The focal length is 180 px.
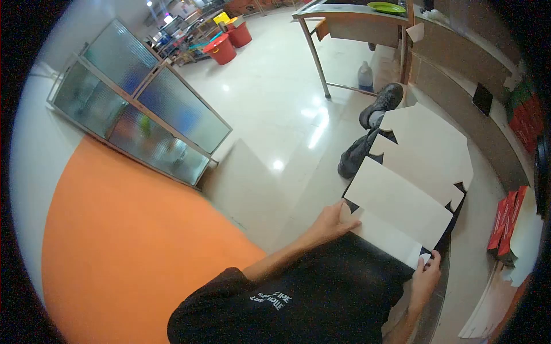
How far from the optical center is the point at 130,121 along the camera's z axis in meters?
0.813

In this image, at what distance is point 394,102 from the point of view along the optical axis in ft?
1.833

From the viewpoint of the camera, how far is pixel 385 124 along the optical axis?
335 millimetres

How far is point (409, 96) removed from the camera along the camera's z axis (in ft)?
1.663

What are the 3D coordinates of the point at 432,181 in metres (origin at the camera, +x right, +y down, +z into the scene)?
(0.370, 0.017, 0.308)

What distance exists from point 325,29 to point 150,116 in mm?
1361

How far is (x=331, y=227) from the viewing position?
345 millimetres

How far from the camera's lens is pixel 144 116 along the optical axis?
2.901 feet

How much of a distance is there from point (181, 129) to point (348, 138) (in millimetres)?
1192

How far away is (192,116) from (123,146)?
59.8 centimetres

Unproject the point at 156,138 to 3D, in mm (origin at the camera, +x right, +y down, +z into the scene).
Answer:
(-893, -262, 1023)

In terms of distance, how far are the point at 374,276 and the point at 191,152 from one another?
147.7 centimetres

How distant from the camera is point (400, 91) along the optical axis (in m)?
0.546

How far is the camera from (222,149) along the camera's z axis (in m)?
1.611

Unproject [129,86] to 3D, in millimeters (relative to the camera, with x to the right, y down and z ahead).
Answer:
(-976, -578, 714)

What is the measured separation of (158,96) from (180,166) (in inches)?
24.01

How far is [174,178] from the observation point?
126.7 cm
